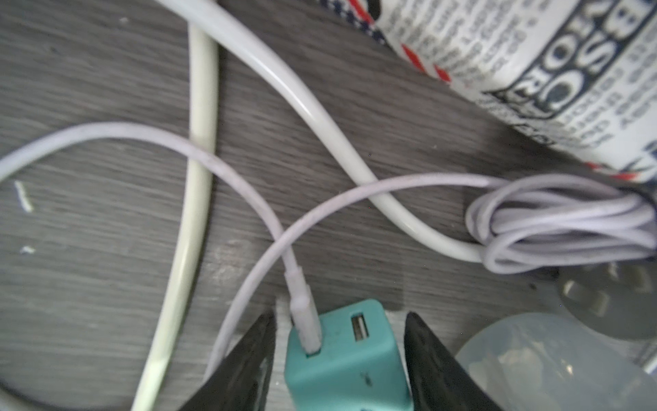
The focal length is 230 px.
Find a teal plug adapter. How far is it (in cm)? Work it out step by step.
Location: (352, 377)
Edge pixels: (286, 382), (399, 352)
Size in the image = sqrt((399 - 286)**2 + (382 - 352)**2) = 117 px
Physical size ~ 3.8 cm
Distance = focal length * physical size / size in the image = 230 * 3.8 / 117 = 7.5 cm
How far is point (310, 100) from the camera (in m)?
0.067
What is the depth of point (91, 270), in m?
0.077
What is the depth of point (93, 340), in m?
0.084
